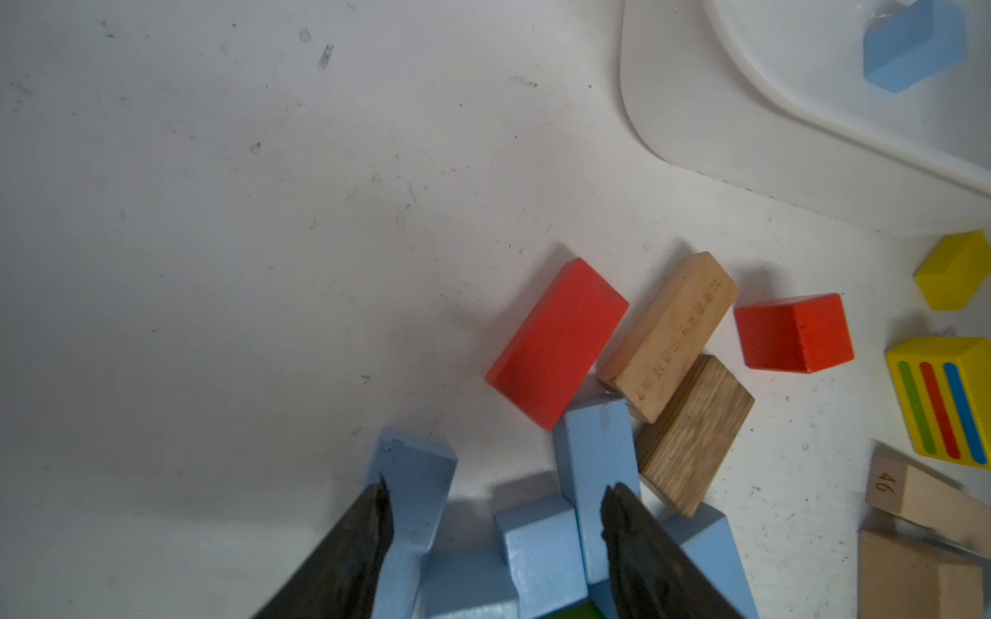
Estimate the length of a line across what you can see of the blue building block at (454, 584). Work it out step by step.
Physical size ≈ 3.2 cm
Edge pixels: (421, 584), (513, 584)
Apparent size = 513 - 421 = 92 px
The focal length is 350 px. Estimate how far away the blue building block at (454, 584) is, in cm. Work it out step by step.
Depth = focal length · physical size / apparent size = 350 · 3.2 / 92 = 12.2 cm
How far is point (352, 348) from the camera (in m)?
0.133
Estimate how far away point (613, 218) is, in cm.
16.6
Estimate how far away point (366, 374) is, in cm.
13.3
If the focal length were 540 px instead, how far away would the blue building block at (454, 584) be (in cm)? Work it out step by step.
Depth = focal length · physical size / apparent size = 540 · 3.2 / 92 = 18.8 cm
